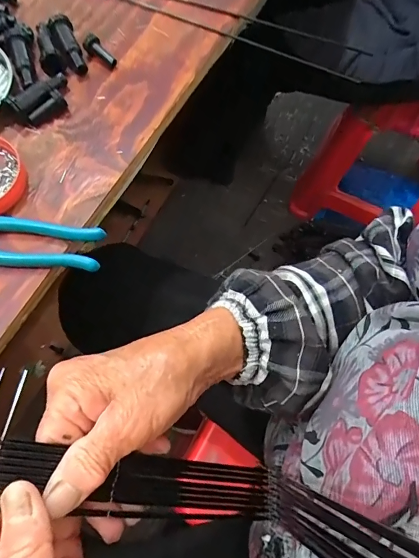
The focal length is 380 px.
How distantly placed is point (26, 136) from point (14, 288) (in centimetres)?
15.9

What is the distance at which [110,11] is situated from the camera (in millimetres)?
442

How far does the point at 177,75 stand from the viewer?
40.9cm

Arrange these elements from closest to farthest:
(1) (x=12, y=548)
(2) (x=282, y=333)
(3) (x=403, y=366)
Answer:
(1) (x=12, y=548) < (3) (x=403, y=366) < (2) (x=282, y=333)

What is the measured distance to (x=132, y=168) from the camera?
1.189 ft

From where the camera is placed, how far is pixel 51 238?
320 mm

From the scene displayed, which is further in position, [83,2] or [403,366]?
[83,2]

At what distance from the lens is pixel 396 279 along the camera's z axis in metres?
0.281

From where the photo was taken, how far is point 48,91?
1.209 feet

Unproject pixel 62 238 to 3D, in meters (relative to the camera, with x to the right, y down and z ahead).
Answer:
(-0.124, -0.034, 0.319)

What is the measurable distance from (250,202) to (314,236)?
0.333 metres

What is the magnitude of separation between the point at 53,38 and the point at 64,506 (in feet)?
1.421

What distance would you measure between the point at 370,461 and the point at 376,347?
0.263ft

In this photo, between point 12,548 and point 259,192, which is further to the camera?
point 259,192

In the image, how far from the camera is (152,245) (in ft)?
4.186

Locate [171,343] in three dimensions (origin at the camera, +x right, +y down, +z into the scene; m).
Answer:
(-0.023, 0.039, 0.226)

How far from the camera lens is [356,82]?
0.749m

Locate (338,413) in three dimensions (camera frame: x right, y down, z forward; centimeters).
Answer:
(8.3, 8.7, 24.5)

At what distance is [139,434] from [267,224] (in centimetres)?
115.2

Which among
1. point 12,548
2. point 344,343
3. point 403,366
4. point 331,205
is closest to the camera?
point 12,548

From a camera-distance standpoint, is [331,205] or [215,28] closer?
[215,28]

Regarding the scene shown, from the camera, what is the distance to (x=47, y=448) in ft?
0.671

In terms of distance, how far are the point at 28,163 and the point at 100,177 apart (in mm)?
66
